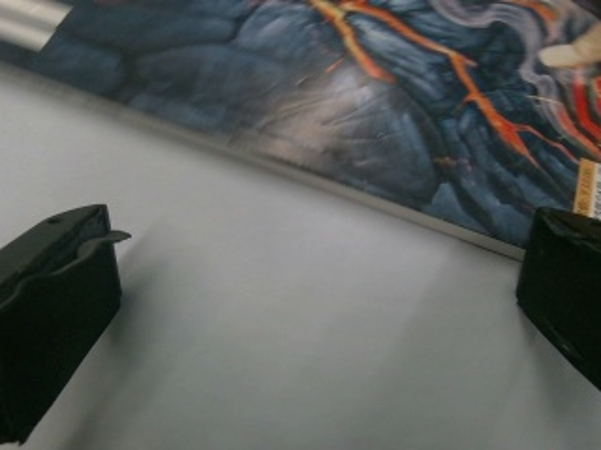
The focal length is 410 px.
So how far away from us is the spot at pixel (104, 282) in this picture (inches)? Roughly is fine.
Approximately 3 in.
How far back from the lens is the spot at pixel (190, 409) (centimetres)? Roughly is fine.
Roughly 9 cm from the viewpoint.
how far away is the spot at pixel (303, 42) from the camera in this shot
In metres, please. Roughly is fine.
0.12 m or so.
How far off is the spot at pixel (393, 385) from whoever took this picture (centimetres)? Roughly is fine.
9 cm, roughly.
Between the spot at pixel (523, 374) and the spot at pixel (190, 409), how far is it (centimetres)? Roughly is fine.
Around 7 cm, point to point.
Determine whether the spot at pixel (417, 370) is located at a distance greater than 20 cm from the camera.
no
